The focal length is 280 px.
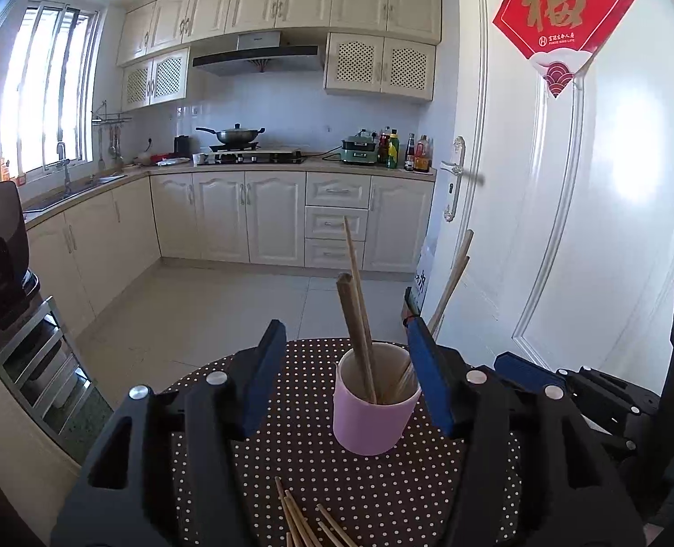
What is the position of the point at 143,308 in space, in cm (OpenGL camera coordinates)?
(-121.3, -24.1, -143.2)

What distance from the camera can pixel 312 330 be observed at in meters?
1.46

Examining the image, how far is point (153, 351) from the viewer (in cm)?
116.3

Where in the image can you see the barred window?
(47, 107)

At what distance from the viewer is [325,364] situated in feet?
1.26

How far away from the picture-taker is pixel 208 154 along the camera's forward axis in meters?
1.75

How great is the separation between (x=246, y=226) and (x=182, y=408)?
1.85 m

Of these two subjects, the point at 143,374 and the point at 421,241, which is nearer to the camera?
the point at 143,374

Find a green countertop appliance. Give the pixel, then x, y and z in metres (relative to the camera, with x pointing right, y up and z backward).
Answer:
(360, 150), at (0.150, 0.793, -1.667)

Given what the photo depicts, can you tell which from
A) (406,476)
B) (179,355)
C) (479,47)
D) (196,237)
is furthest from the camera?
(196,237)

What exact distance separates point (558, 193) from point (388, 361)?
40.6cm

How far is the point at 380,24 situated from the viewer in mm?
1241

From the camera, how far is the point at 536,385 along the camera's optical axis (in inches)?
4.94

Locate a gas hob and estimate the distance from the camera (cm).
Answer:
[251,157], 173.2 cm

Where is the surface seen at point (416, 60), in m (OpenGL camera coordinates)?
(0.536, 1.447, -1.434)

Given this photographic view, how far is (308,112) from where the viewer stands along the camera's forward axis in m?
1.88

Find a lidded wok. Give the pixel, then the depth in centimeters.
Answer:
(235, 135), 170.5 centimeters

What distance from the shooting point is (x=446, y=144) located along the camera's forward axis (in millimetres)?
1434

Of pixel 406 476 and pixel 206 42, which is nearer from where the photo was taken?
pixel 406 476

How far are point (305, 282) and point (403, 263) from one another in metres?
0.68

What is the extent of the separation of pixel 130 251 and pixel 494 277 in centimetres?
202.3

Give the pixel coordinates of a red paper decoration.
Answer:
(563, 17)
